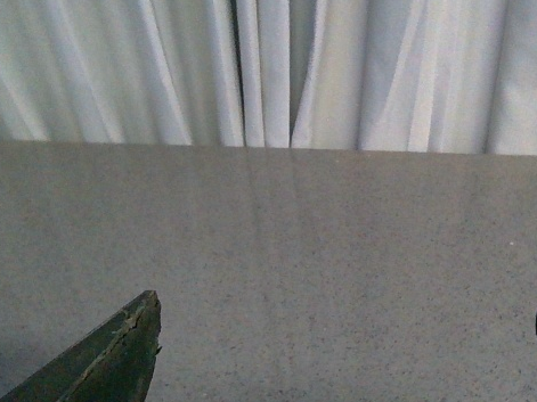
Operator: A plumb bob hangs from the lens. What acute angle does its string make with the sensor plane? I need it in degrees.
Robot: 32
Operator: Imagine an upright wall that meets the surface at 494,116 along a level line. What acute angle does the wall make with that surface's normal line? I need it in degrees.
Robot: 84
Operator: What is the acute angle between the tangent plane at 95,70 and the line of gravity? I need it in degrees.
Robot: 2
